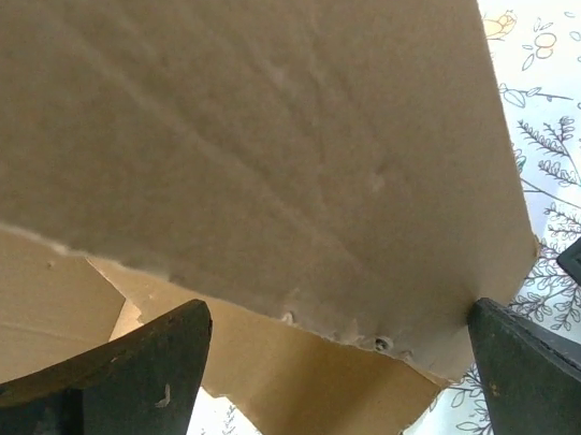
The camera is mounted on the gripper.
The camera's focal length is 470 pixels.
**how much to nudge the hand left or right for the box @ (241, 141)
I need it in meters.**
Around 0.016 m to the left.

